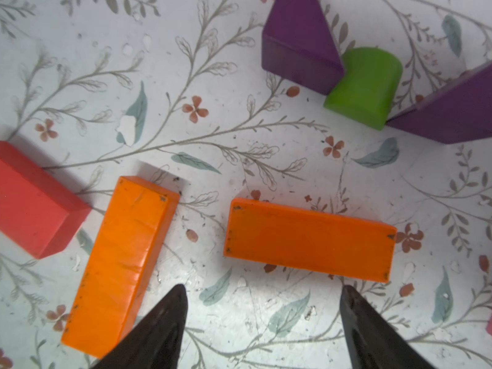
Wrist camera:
Left or right of the claw is the red block near column 19, row 198? Reply in plain English.
Answer:
Aligning the TCP with the red block near column 19, row 198 requires a shift to the left.
Left or right of the gripper: the lime-green cylinder near column 365, row 84? Reply in plain English.
Answer:
To bring the tool in line with the lime-green cylinder near column 365, row 84, nudge it right.
wrist camera: gripper needs up or down to point at the lime-green cylinder near column 365, row 84? Reply in plain English.
Answer:
Aiming the end effector at the lime-green cylinder near column 365, row 84 requires, in the camera image, a move up.
